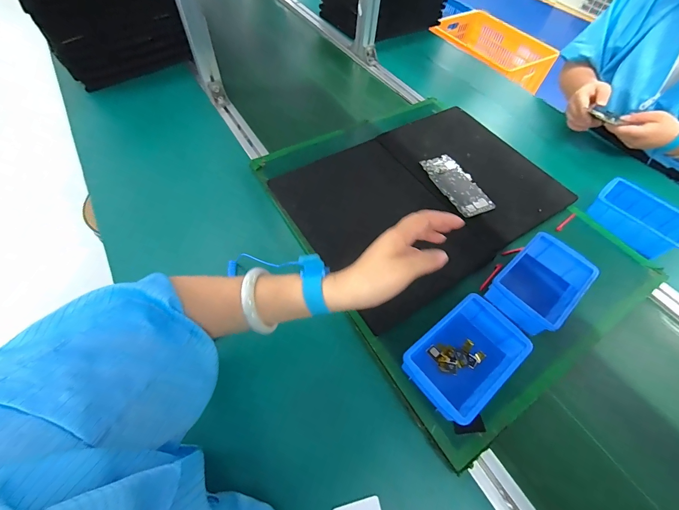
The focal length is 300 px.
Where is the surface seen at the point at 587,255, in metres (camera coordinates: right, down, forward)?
(0.456, 0.000, 0.551)

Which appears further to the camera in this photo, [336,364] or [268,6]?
[268,6]

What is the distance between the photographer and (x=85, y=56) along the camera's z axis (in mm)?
738

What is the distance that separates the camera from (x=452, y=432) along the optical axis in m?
0.368

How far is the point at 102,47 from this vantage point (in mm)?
747

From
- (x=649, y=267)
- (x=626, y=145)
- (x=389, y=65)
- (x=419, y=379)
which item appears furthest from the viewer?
(x=389, y=65)

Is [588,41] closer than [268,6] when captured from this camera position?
Yes

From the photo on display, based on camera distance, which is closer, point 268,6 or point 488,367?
point 488,367

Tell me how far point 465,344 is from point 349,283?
232 mm

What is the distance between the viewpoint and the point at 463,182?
593 millimetres

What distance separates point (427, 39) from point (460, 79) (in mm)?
167

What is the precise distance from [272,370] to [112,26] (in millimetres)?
914

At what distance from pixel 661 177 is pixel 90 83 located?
146.7cm

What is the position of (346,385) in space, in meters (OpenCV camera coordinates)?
(0.009, 0.176, 0.404)

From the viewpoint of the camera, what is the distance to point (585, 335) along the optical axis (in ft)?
1.412

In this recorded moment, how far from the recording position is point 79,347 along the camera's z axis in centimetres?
21.7

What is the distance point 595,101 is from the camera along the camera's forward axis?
670 millimetres

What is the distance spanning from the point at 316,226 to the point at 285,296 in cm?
28.7

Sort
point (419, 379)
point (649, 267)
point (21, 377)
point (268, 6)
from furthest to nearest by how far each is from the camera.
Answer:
point (268, 6)
point (649, 267)
point (419, 379)
point (21, 377)

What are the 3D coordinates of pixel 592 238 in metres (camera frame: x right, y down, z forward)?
(0.467, -0.031, 0.555)

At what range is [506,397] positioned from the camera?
39.0cm

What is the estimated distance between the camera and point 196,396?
0.263 meters

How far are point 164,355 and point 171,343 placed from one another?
0.016 metres
